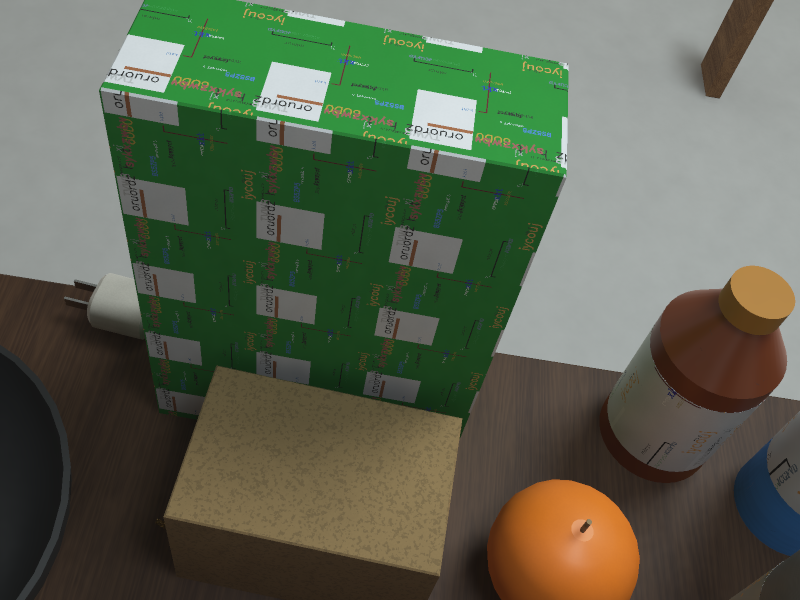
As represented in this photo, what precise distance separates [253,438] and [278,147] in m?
0.14

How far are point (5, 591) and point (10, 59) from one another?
4.843 feet

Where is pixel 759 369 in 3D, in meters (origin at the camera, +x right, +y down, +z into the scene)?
(0.168, 0.032, 0.410)

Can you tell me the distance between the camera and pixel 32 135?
1.54 m

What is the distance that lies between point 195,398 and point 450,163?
22.2 centimetres

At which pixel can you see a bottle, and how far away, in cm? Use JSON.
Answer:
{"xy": [698, 375], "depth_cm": 41.4}

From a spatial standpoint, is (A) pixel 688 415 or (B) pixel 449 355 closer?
(B) pixel 449 355

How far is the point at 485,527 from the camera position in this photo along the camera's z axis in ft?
1.51

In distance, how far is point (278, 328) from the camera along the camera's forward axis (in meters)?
0.39

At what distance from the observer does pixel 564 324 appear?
144.8 centimetres

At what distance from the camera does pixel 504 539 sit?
407mm

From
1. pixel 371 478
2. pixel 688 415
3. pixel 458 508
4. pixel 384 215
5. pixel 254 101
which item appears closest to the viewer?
pixel 254 101

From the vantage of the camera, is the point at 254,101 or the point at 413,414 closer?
the point at 254,101

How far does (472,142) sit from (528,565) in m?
0.20

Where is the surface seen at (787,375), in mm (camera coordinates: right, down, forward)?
(637, 124, 1447)

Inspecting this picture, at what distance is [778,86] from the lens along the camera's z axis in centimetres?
189.8

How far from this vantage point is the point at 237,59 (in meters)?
0.31

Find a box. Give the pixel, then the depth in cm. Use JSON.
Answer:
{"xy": [327, 199], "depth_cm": 32.2}

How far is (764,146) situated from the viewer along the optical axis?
69.94 inches
